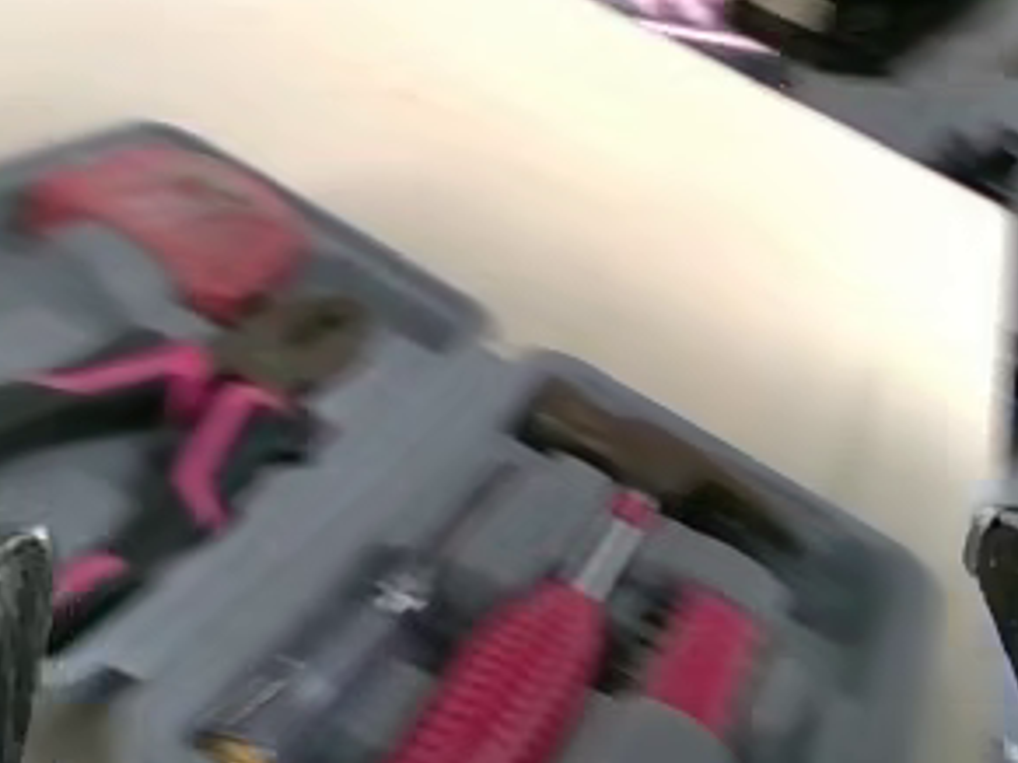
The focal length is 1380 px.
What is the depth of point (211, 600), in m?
0.235
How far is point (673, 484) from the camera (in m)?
0.327
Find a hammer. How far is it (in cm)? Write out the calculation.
Position in the image: (704, 495)
Endpoints: (530, 402), (804, 543)
Size in pixels = √((804 - 530)² + (543 - 402)²) = 308 px
Physical size ≈ 7.3 cm
Distance from the camera = focal length × physical size / size in pixels = 1380 × 7.3 / 308 = 32.7 cm
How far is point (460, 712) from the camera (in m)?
0.233
